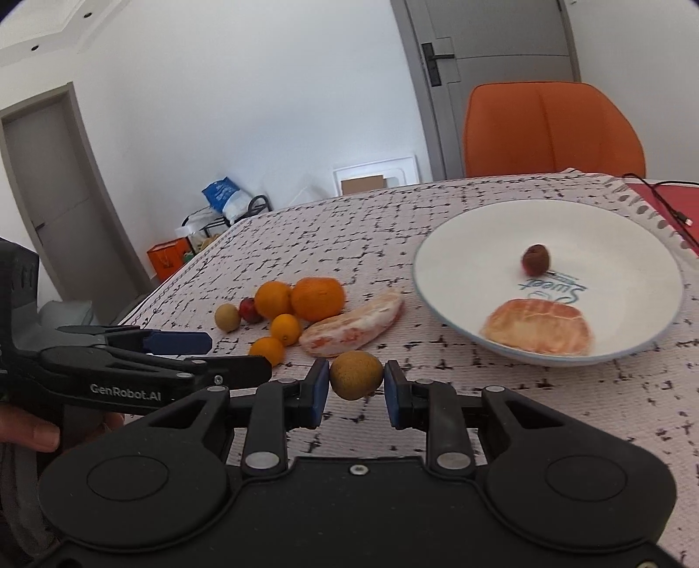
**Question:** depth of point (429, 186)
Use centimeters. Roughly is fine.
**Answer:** 49 cm

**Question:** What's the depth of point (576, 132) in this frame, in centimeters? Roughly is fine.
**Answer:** 59 cm

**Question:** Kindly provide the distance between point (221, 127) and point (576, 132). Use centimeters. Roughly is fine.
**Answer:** 189 cm

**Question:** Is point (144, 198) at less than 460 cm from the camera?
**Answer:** Yes

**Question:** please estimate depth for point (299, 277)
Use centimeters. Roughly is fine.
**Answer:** 33 cm

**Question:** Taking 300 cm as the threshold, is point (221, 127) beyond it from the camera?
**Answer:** No

